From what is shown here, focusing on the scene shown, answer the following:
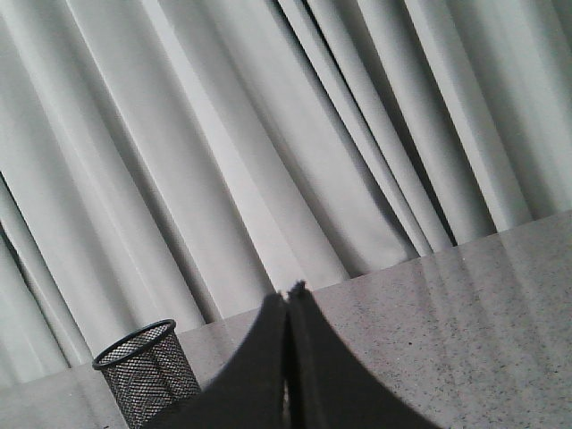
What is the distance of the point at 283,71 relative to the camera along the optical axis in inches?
27.25

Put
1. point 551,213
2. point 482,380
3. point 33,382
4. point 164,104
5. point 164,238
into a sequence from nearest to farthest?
1. point 482,380
2. point 551,213
3. point 164,104
4. point 164,238
5. point 33,382

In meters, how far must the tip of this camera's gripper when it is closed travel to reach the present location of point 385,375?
0.297

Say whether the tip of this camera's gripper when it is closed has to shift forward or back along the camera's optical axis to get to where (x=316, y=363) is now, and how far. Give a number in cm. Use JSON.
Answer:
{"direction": "back", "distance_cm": 3.9}

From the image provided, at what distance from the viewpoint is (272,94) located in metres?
0.711

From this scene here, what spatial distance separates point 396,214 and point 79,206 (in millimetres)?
592

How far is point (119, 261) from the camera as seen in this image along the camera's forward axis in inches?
33.12

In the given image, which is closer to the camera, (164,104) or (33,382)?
(164,104)

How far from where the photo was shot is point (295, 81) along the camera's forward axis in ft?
2.262

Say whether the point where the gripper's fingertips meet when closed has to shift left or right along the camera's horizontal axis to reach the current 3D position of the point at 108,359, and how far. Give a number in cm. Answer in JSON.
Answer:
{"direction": "left", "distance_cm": 19.0}

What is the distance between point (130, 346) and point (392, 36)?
0.536 meters

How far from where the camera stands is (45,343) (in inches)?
36.29

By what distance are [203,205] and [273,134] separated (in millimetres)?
170

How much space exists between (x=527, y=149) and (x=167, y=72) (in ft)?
1.887

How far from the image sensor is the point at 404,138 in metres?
0.672

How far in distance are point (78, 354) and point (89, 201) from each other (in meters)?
0.323

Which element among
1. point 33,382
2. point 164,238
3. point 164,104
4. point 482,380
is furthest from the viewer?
point 33,382

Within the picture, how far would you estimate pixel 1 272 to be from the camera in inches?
35.86

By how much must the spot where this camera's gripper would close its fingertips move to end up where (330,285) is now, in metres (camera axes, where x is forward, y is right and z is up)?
(0.598, 0.066, -0.099)

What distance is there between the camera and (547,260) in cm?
46.2

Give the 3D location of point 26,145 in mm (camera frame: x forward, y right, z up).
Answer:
(818, -487, 111)

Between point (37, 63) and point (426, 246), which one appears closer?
point (426, 246)

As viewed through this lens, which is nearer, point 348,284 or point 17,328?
point 348,284

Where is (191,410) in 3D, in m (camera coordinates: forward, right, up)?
(0.065, -0.014, -0.030)

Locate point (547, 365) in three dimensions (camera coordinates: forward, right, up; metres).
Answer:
(0.304, 0.178, -0.111)

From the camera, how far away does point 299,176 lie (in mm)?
728

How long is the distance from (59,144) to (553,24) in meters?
0.832
